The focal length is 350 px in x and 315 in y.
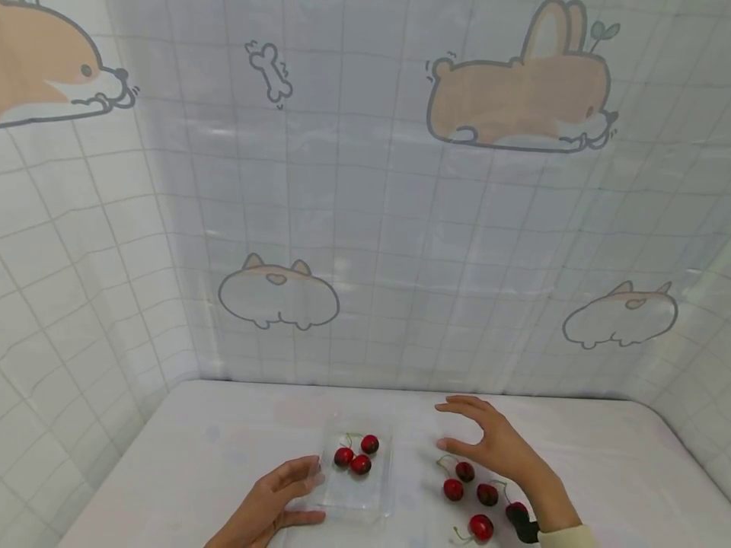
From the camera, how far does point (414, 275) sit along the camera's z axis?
0.575m

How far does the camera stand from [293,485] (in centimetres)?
50.2

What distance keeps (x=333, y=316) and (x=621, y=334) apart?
52.9cm

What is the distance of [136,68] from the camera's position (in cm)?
45.9

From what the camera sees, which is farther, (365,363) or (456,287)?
(365,363)

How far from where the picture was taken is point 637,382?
2.247 ft

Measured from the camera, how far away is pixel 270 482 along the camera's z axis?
0.517 m

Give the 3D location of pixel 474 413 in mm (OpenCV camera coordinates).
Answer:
(159, 228, 511)

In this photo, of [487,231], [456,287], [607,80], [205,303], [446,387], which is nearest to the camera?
[607,80]

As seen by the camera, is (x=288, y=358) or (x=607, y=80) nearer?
(x=607, y=80)

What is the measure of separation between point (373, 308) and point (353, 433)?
25.2 cm

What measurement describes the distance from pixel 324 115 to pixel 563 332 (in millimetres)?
561

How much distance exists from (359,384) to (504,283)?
1.259 feet

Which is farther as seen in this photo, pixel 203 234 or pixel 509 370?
pixel 509 370

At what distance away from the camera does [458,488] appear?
54.3cm

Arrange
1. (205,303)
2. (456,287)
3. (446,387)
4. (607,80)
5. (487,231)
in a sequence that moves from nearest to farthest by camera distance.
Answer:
(607,80) < (487,231) < (456,287) < (205,303) < (446,387)

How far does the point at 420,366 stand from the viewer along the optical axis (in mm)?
699

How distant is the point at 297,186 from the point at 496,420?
1.538 ft

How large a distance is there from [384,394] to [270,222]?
0.454 m

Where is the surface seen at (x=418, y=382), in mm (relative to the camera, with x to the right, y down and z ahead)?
(111, 251, 731)

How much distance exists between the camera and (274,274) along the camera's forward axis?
1.956ft

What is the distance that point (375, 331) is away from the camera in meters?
0.658

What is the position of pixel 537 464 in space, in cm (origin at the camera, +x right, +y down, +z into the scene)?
(22.6, 27.7, 45.1)
